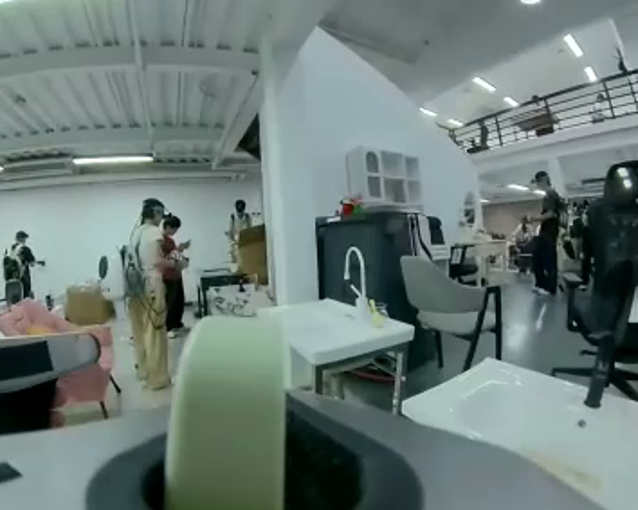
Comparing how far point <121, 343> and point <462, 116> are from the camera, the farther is point <462, 116>.
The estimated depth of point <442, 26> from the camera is five hundred six centimetres.
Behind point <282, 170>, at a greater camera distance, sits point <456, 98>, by five hundred nine centimetres.
